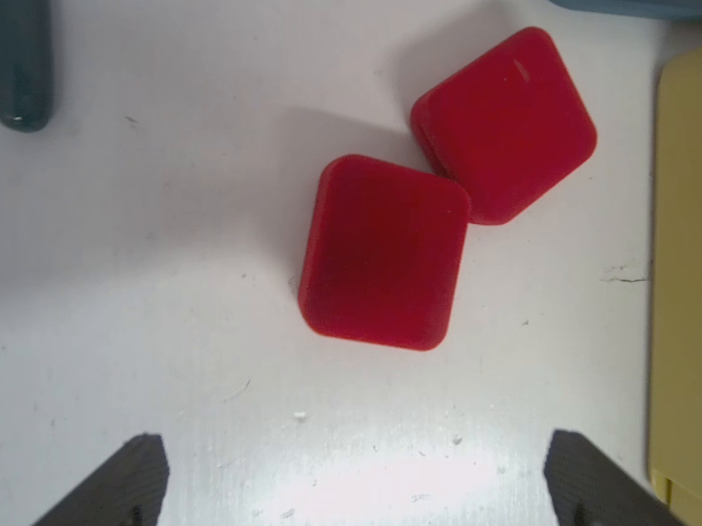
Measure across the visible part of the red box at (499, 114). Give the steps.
Real size ≈ 5.6 cm
Opposite edges: (467, 66), (549, 188)
Apparent size = √((549 - 467)² + (188 - 66)²) = 147 px
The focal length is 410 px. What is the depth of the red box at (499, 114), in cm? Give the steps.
Depth = focal length · real size / apparent size = 410 · 5.6 / 147 = 15.6 cm
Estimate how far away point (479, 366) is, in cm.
18.4
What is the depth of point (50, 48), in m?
0.136
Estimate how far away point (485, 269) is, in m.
0.184
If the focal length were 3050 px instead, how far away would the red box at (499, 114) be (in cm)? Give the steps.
Depth = focal length · real size / apparent size = 3050 · 5.6 / 147 = 116.2 cm
